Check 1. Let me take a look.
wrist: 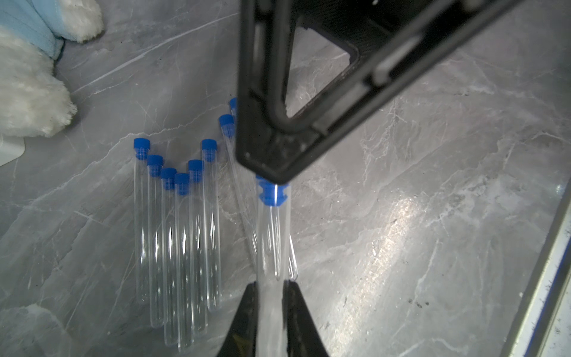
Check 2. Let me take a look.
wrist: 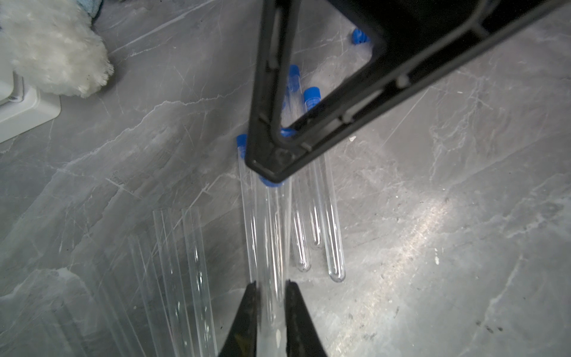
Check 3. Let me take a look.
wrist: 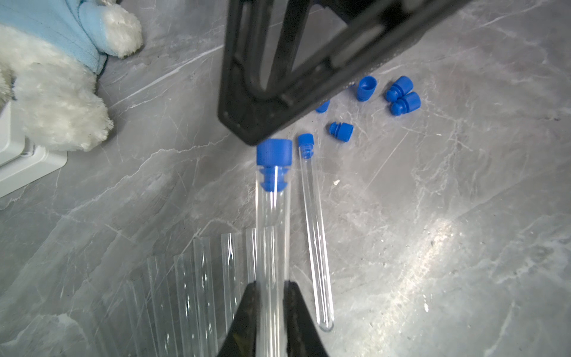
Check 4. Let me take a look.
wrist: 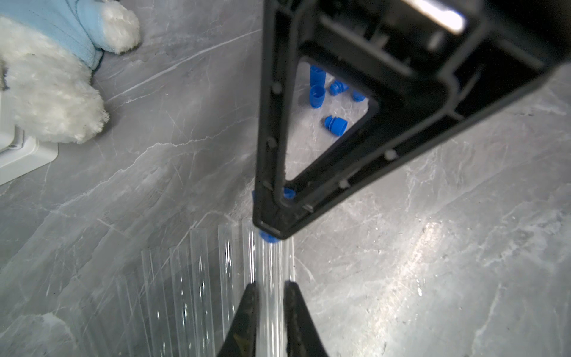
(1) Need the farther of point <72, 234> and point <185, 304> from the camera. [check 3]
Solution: Point <72, 234>.
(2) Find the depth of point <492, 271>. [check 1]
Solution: 18 cm.
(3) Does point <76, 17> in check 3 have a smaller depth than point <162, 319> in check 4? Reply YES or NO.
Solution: NO.
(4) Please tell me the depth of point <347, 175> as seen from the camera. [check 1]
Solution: 20 cm.
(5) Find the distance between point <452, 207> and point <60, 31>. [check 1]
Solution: 47 cm.
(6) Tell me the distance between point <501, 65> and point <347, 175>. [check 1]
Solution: 20 cm.
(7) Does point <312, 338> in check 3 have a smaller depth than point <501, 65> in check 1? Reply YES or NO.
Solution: YES.
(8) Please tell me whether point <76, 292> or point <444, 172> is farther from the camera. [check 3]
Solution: Point <76, 292>.
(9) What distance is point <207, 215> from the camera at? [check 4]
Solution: 20 cm.
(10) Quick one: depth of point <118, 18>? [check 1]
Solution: 27 cm.
